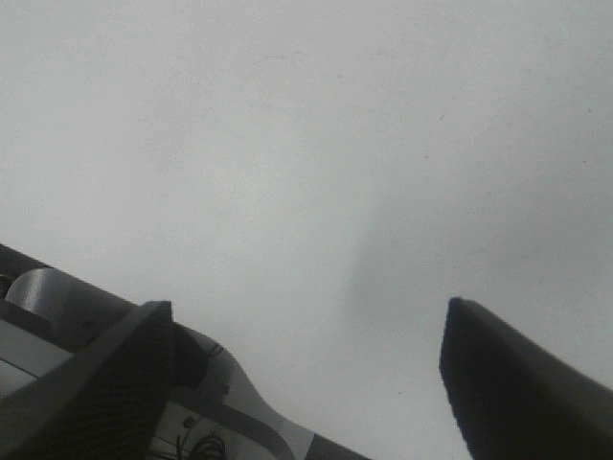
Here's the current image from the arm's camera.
Query: how far behind the point at (556, 420), depth-wise, is the point at (111, 340)? In cm, please. Answer in a sentence.
Result: The additional distance from the camera to the point at (111, 340), beyond the point at (556, 420), is 2.2 cm.
Query: Where along the depth axis is the point at (583, 71), counting from the camera? In cm, please. Answer in a sentence.
Result: Relative to the camera, the point at (583, 71) sits at a depth of 24.2 cm.
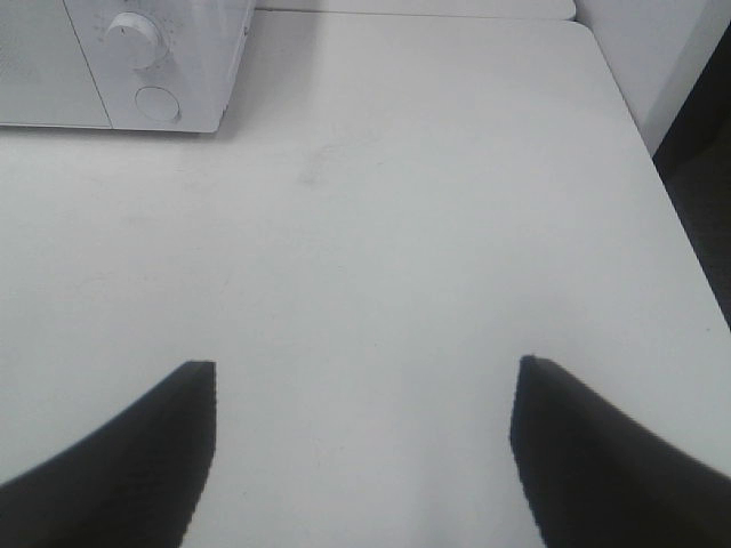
Query: how far behind the point at (18, 493), depth-wise, is the point at (266, 329)? In cm, please. Answer in a sentence.
Result: The additional distance from the camera to the point at (266, 329), beyond the point at (18, 493), is 32.4 cm.
Query: Where along the depth axis is the point at (311, 266), counting from the camera? In cm, please. Answer in a sentence.
Result: Relative to the camera, the point at (311, 266) sits at a depth of 43.2 cm.
